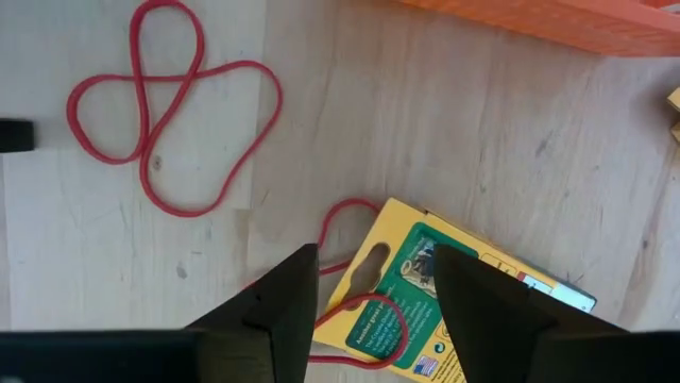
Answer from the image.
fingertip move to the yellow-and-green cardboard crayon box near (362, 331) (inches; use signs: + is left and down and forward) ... (0, 2, 1)
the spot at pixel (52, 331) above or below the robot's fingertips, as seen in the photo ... below
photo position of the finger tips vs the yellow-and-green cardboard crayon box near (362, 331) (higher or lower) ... higher
